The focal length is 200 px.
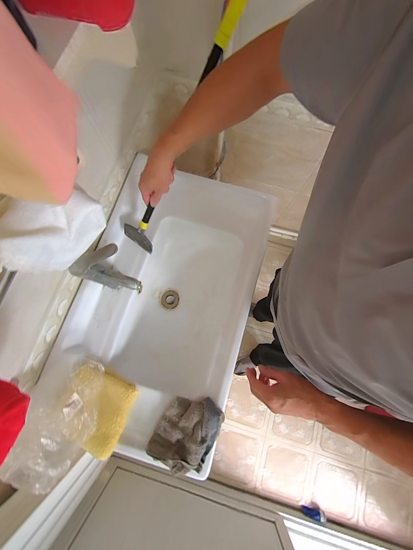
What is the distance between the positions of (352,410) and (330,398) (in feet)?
0.11

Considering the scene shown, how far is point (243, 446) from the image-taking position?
1.23 m

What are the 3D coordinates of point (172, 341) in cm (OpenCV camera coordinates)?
(-11.3, 22.0, 67.0)

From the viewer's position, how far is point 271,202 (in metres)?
0.64

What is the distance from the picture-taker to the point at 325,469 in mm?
1189

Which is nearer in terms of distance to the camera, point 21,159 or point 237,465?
point 21,159

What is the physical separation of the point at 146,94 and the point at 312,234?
711 millimetres

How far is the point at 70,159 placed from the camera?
8.27 inches

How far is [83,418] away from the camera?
0.44m

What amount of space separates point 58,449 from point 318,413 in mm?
490

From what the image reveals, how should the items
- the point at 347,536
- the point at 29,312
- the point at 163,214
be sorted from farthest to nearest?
the point at 347,536
the point at 163,214
the point at 29,312

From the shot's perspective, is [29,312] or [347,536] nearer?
[29,312]

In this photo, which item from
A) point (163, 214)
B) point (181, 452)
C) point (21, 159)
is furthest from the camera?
point (163, 214)

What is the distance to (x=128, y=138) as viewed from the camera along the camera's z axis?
0.60 meters

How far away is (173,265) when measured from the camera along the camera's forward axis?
0.72 m

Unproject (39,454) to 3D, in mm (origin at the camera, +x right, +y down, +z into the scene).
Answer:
(-300, 323, 365)

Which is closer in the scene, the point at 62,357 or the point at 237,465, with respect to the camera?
the point at 62,357

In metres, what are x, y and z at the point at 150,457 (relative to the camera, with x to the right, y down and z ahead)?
(-0.132, 0.431, 0.479)

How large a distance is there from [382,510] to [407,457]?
61.93 inches

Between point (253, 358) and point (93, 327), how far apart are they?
94.7 cm

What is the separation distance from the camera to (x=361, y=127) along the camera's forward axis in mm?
207

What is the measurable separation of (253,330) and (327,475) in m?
0.90

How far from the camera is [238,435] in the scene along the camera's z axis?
4.064 ft
